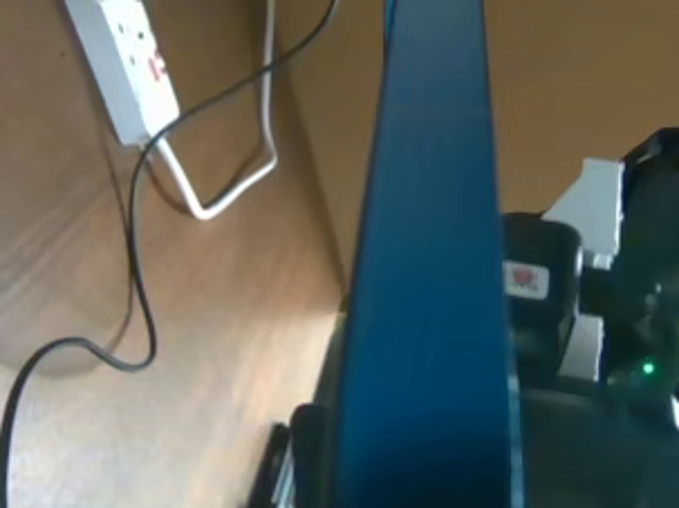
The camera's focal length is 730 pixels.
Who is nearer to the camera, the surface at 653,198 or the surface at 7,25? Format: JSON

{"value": "surface at 653,198"}

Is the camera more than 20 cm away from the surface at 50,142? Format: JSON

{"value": true}

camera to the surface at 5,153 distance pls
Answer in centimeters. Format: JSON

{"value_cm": 43.3}

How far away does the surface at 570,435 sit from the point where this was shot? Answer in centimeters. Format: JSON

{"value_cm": 19.8}

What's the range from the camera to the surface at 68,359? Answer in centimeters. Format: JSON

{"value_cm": 46.6}

